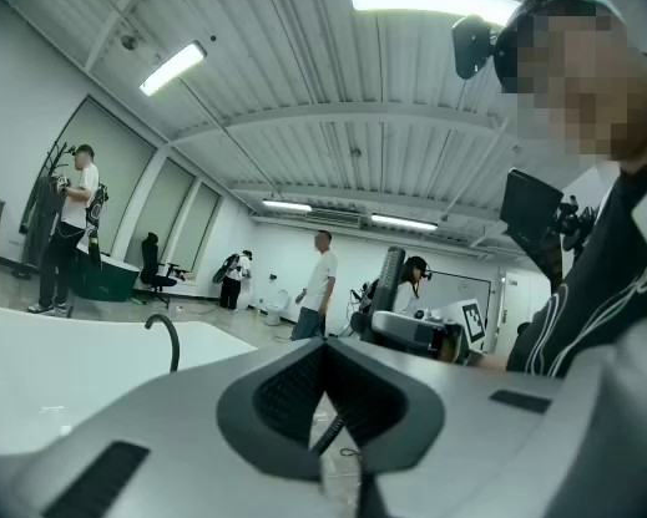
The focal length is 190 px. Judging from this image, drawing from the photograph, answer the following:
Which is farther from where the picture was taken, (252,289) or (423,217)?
(252,289)

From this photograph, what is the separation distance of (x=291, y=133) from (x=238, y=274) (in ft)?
10.023

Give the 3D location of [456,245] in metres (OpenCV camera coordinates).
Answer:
(2.934, -0.254, 3.616)

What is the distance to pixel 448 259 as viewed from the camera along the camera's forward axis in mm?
3874

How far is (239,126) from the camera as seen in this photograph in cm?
191.9

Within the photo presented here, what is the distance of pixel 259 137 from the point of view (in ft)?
7.573

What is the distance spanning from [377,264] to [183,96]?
458.3cm

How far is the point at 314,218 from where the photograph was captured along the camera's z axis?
412.6cm

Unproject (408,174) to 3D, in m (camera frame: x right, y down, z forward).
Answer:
(1.204, -1.184, 2.370)

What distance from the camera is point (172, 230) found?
3.058 metres

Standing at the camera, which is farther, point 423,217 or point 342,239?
point 342,239

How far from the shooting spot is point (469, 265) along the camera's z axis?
373.4cm

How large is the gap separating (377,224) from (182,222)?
4.173 m

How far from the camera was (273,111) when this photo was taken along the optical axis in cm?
175.4

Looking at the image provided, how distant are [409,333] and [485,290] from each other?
3230mm

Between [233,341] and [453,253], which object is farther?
[453,253]

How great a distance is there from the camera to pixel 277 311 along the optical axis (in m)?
3.994

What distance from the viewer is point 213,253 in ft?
13.138

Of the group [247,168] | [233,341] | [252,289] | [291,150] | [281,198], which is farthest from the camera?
[252,289]

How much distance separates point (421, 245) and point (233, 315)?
4.268 metres

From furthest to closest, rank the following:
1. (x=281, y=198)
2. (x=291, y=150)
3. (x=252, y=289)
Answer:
(x=252, y=289), (x=281, y=198), (x=291, y=150)

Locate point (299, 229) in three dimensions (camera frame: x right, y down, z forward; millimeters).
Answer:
(-610, -751, 4757)

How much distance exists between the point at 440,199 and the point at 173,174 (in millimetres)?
4810
